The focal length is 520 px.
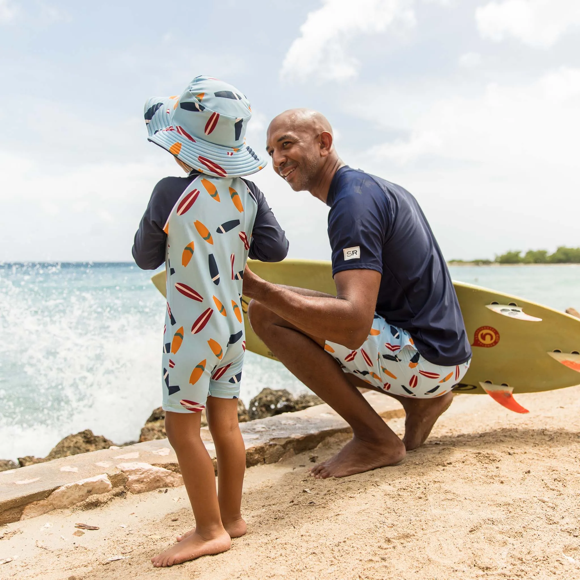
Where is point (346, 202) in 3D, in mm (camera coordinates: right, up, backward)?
(205, 318, -1884)

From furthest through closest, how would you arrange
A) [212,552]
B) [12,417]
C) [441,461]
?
1. [12,417]
2. [441,461]
3. [212,552]

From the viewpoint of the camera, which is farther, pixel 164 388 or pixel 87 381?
pixel 87 381

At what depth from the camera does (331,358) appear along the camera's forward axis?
217cm

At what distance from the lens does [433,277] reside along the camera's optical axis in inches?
80.8

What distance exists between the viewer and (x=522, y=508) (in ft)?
4.84

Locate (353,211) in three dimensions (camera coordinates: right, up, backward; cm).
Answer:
(23, 28, -186)

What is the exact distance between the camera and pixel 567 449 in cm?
213

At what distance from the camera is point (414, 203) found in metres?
2.18

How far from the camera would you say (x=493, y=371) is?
2.66 metres

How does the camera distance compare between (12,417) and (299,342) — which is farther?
(12,417)

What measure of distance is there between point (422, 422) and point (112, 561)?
1.33m

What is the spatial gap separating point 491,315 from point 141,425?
3330 mm

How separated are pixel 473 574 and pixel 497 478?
2.13 ft

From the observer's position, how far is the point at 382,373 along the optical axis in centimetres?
212

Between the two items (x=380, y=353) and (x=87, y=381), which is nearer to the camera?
(x=380, y=353)

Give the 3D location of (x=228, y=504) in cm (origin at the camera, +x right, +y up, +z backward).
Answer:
(-18, -63, -154)

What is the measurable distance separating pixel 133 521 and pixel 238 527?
562 millimetres

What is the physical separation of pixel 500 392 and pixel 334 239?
1413mm

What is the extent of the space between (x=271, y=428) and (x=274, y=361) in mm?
4698

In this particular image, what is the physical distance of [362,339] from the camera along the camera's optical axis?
1859 millimetres

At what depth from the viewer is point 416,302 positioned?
2.07 meters

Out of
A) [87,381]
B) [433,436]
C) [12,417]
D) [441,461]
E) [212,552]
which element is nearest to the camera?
[212,552]
